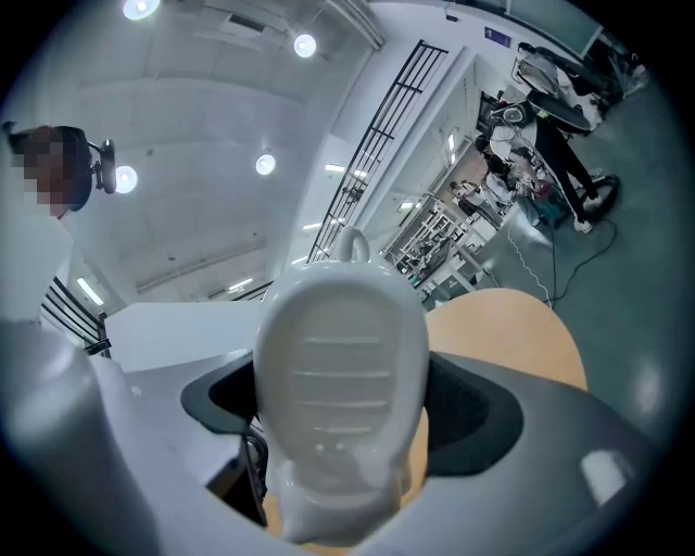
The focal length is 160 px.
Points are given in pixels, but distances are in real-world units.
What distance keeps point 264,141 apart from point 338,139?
1.871 metres

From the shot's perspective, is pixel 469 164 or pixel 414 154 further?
pixel 469 164

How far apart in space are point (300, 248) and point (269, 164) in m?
3.789

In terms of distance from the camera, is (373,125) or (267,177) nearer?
(373,125)

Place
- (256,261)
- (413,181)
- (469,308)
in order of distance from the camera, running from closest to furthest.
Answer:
1. (469,308)
2. (413,181)
3. (256,261)

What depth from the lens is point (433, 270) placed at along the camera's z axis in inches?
55.35

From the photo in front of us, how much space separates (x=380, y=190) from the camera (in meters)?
2.850

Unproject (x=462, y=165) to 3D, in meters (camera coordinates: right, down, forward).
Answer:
(3.235, -3.111, 3.579)

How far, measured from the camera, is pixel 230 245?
4292 millimetres

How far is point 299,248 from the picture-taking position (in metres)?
6.262

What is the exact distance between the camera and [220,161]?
2.518 meters

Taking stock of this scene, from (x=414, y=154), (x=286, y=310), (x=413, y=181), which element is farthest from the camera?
(x=413, y=181)

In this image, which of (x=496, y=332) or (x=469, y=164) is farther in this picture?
(x=469, y=164)

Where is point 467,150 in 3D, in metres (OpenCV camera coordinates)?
(3.308, -3.458, 3.274)

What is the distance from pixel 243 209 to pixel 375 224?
3.435 meters

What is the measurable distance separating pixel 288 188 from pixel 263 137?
1.499 m

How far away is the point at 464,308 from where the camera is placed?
16.03 inches

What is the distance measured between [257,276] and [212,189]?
3835 mm

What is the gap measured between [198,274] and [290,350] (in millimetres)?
6195

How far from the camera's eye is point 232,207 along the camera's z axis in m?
3.515

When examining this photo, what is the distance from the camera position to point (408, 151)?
2.290 metres

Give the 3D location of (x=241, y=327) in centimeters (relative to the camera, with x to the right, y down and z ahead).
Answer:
(-150.8, 74.4, 202.6)

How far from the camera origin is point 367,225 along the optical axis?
3.407 metres
